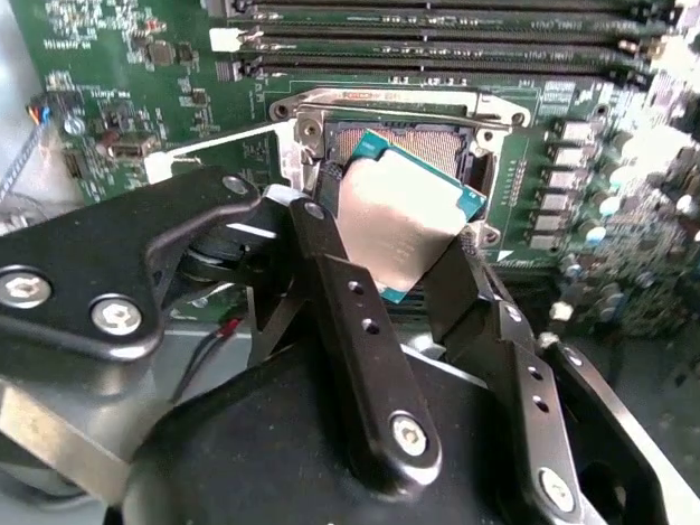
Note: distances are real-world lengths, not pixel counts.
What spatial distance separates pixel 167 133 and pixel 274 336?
12.6cm

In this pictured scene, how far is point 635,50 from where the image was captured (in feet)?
0.492

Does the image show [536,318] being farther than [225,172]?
Yes

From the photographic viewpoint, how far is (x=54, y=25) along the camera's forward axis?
0.530 ft

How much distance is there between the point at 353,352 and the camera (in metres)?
0.072

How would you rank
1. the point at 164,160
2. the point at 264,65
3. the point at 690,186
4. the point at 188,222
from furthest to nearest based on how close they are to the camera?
the point at 690,186
the point at 264,65
the point at 164,160
the point at 188,222

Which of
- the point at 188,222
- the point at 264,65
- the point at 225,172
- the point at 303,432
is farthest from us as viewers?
the point at 264,65

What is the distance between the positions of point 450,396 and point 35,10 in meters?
0.193

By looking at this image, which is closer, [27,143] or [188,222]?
[188,222]

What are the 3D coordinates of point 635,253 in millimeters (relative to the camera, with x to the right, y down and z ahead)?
(137, -4, 210)

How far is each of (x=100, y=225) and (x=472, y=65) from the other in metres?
0.141

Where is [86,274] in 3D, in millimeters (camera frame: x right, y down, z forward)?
(-39, 2, 65)

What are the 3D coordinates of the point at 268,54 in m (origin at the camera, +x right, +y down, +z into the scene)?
(-0.030, -0.076, 0.161)

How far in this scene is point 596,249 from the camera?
0.688 feet

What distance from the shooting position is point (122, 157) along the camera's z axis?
0.177 meters

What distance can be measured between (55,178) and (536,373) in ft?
0.753

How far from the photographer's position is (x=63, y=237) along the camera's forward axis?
6.9 cm

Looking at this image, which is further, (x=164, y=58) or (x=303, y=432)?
(x=164, y=58)

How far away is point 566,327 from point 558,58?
142mm

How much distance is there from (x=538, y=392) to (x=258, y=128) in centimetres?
12.0

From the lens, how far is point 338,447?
64 millimetres

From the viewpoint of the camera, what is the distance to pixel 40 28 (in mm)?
163

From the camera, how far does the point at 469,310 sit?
0.128m
